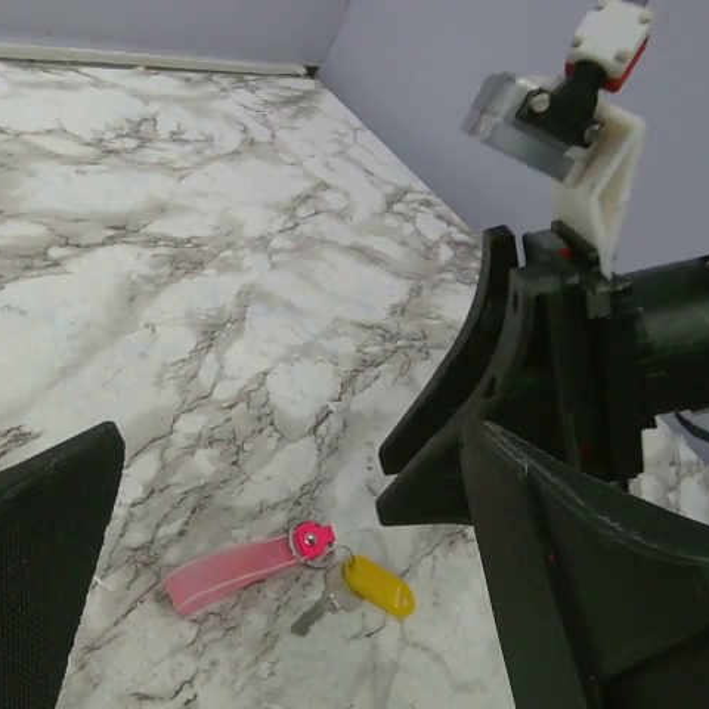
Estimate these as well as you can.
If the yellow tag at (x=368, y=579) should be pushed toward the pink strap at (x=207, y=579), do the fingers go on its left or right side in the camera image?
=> right
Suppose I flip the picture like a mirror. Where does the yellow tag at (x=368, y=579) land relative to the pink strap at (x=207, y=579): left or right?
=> left
